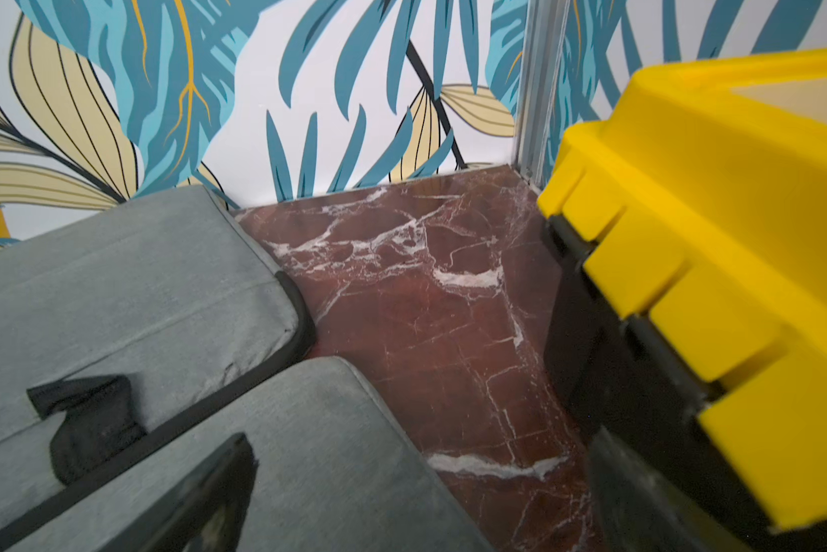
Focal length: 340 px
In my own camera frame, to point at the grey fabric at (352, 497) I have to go down.
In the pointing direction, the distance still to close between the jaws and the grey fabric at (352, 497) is 34 mm.
